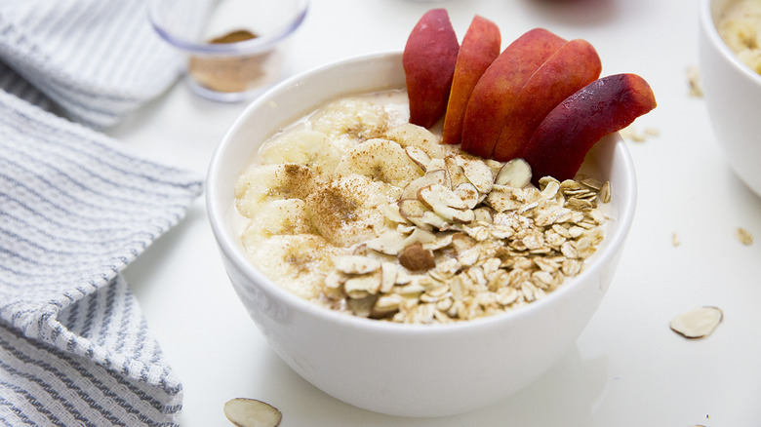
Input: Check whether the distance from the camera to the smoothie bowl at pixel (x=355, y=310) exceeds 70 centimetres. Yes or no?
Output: no
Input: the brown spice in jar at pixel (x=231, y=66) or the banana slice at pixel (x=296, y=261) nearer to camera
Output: the banana slice
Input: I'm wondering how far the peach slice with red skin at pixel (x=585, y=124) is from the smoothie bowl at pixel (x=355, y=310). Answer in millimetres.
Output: approximately 103 millimetres
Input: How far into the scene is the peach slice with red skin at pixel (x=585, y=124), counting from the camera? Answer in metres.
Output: approximately 0.383 metres
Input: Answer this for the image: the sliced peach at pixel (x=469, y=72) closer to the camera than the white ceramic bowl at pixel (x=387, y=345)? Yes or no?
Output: no
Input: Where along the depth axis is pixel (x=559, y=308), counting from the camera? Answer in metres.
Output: approximately 0.338 metres
